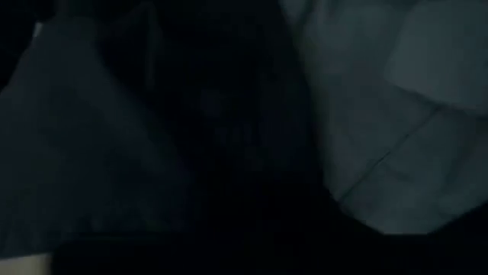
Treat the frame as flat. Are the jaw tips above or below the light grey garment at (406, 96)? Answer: In the frame, the jaw tips are below the light grey garment at (406, 96).
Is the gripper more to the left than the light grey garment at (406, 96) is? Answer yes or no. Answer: yes
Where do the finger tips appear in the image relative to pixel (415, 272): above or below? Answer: In the image, the finger tips are above pixel (415, 272).
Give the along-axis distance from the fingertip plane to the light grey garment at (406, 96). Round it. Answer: That'd be 7 cm.
